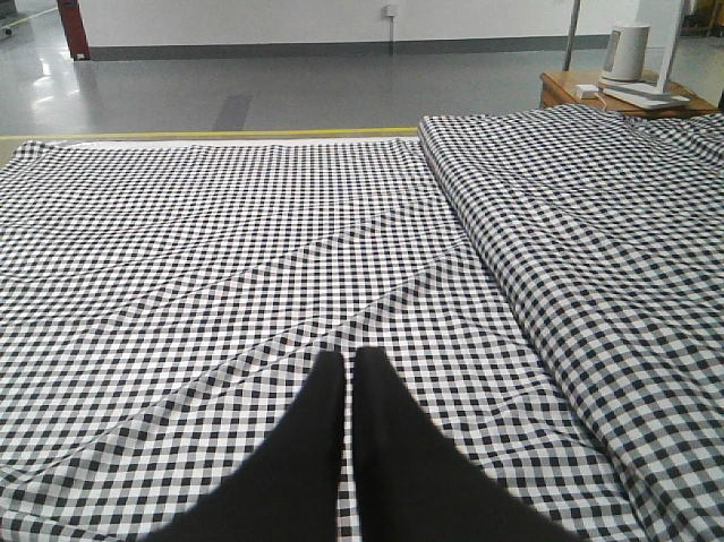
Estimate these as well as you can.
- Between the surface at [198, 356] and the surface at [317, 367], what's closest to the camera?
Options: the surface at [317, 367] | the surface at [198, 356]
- the surface at [317, 367]
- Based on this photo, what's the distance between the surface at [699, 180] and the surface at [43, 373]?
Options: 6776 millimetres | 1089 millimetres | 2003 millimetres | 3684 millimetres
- 1089 millimetres
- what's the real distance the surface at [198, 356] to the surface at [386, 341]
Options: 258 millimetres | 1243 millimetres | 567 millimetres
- 258 millimetres
